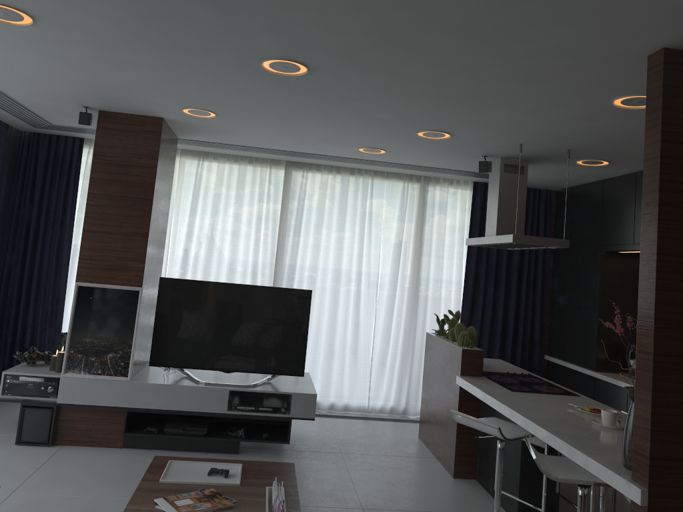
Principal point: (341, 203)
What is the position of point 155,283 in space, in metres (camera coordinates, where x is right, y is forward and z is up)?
(-1.61, 5.10, -0.69)

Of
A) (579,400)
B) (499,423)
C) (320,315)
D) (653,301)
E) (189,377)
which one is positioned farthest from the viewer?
(320,315)

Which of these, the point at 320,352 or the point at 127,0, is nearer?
the point at 127,0

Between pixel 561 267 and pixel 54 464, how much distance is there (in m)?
4.93

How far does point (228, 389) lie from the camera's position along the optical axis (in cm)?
451

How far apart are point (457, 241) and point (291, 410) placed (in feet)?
9.11

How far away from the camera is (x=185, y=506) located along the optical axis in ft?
8.88

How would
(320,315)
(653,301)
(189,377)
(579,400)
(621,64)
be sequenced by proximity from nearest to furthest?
1. (653,301)
2. (621,64)
3. (579,400)
4. (189,377)
5. (320,315)

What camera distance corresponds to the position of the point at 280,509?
2.73 metres

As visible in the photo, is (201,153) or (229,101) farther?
(201,153)

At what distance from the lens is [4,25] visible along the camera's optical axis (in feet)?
9.64

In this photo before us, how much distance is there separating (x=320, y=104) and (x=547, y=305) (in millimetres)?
3932

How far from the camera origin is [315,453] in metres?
4.72

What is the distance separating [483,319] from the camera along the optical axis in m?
6.34

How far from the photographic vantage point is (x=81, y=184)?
19.8 ft

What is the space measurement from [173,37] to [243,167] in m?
3.35

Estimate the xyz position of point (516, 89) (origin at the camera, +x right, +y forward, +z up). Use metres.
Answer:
(0.95, 3.21, 0.62)

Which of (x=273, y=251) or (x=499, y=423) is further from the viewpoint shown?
(x=273, y=251)

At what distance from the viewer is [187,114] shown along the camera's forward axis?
4.47m

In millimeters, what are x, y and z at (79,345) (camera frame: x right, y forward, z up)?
(-1973, 4429, -1070)

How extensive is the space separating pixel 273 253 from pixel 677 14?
4.62m

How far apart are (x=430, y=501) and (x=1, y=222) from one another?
185 inches

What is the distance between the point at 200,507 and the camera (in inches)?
107
